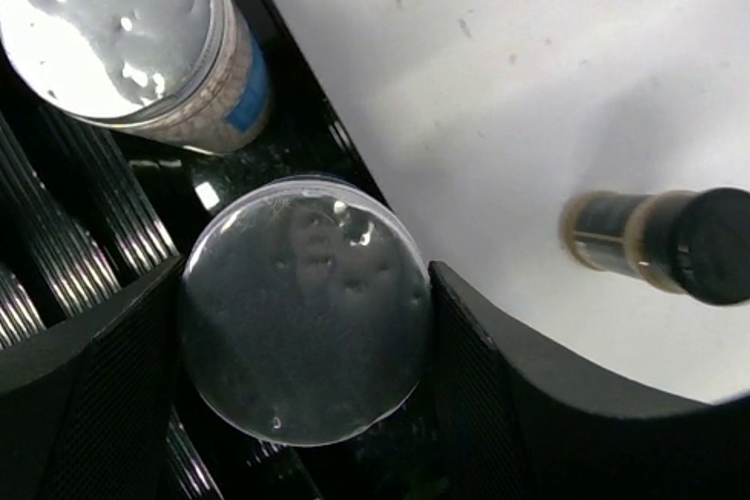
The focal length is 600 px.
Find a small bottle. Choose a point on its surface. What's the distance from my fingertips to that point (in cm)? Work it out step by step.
Where the fingertips would meet: at (306, 271), depth ≈ 14.9 cm
Small bottle: at (709, 246), depth ≈ 19.7 cm
Ahead = object depth - fingertip depth = 19.7 - 14.9 = 4.8 cm
Right of the fingertips ≈ 13.1 cm
Down from the fingertips ≈ -0.2 cm
Total distance = √(ahead² + right² + down²) = √(4.8² + 13.1² + (-0.2)²) = 14.0 cm
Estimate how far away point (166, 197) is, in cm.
29.2
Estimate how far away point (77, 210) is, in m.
0.291
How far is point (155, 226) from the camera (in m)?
0.289
